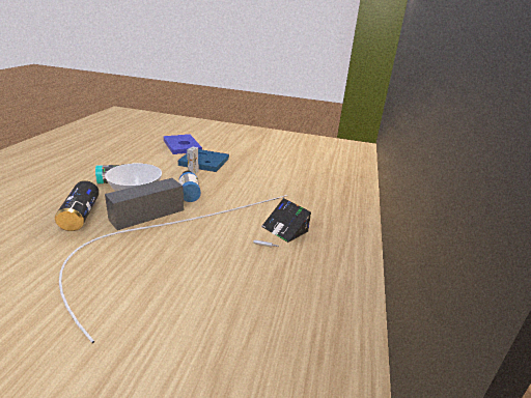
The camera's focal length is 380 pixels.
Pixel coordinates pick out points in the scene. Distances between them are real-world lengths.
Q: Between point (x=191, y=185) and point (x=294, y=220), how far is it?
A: 257 mm
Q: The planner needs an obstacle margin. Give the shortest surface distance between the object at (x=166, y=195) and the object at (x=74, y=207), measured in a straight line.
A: 35 mm
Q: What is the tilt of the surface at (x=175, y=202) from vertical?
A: 0 degrees
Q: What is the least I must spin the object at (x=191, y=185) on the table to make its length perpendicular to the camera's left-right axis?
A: 17 degrees
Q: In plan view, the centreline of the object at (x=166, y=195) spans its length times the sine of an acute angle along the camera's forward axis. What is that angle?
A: 40 degrees
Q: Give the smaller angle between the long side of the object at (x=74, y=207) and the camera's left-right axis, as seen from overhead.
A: 82 degrees
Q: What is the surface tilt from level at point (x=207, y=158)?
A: 2 degrees
